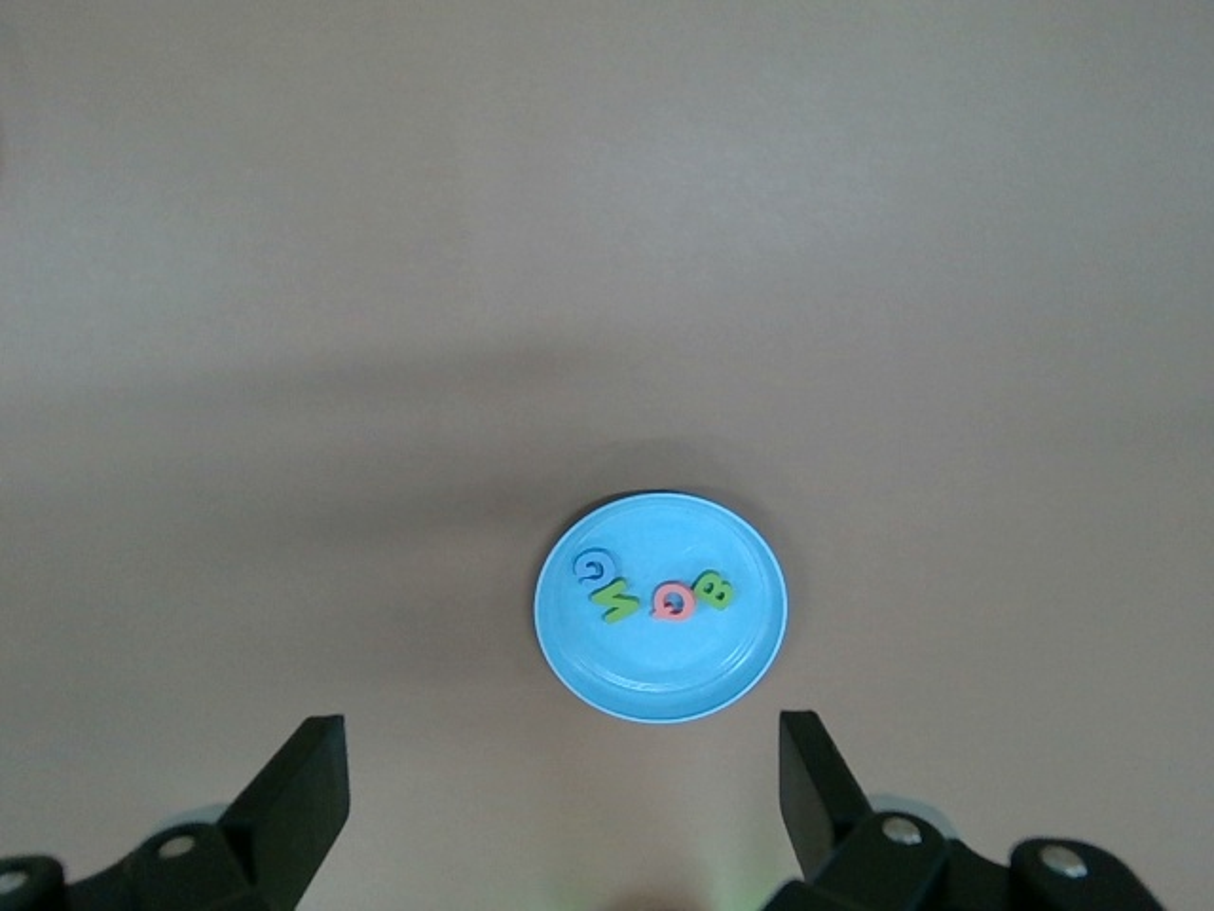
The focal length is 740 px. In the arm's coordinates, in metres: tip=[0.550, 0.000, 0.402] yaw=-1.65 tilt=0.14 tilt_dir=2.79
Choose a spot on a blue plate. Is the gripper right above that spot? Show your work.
Blue plate: pixel (659, 593)
Spot straight below the gripper: (611, 406)
Offset right in the image ≈ 0.037 m
Offset up in the image ≈ -0.151 m
Image right, in the arm's axes = (cos(yaw), sin(yaw)) = (cos(-1.65), sin(-1.65)) = (-0.079, -0.997)
Image up, in the arm's axes = (-sin(yaw), cos(yaw)) = (0.997, -0.079)
Move = offset right · image right + offset up · image up = 0.037 · (-0.079, -0.997) + (-0.151) · (0.997, -0.079) = (-0.153, -0.025) m
New position = tip + move = (0.550, 0.000) + (-0.153, -0.025) = (0.397, -0.025) m
Length of the move = √((-0.153)² + (-0.025)²) = 0.155 m
Lined up (within 0.02 m)? 0.155 ≥ 0.02, so no
